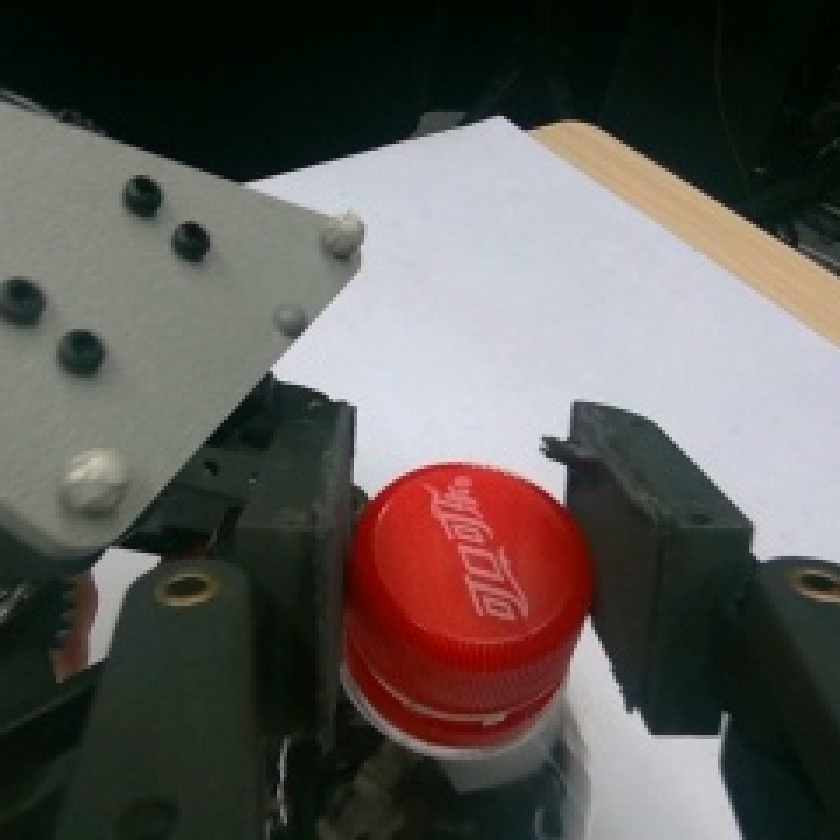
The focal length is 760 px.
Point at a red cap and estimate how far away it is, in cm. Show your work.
Pixel: (470, 565)
Edges: (469, 467), (469, 747)
Size in the image = 747 - 467 = 280 px
Physical size: about 4.0 cm
Distance from the camera = focal length * physical size / size in the image = 760 * 4.0 / 280 = 10.9 cm
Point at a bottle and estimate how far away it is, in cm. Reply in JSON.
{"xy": [460, 754], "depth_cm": 11.0}
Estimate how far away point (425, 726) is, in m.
0.107
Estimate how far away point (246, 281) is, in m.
0.078
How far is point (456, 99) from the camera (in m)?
1.689
